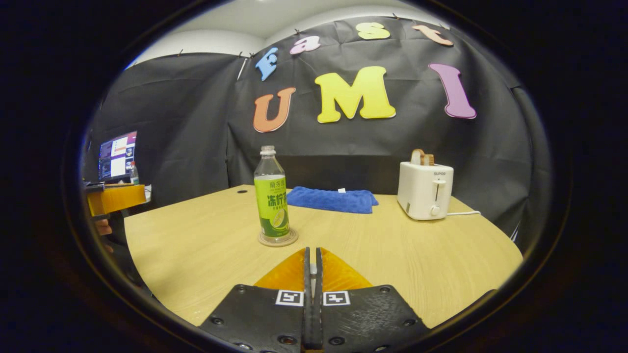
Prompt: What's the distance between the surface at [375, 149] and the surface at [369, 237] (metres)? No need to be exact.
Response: 0.48 meters

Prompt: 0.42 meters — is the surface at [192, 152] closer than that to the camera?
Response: No

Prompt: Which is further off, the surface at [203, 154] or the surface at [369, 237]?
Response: The surface at [203, 154]

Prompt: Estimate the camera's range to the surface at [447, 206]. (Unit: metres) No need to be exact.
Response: 0.34 meters

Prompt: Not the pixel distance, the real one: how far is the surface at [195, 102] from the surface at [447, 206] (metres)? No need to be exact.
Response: 1.69 meters

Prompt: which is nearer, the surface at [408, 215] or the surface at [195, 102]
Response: The surface at [408, 215]

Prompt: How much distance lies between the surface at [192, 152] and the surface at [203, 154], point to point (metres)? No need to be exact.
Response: 0.11 meters

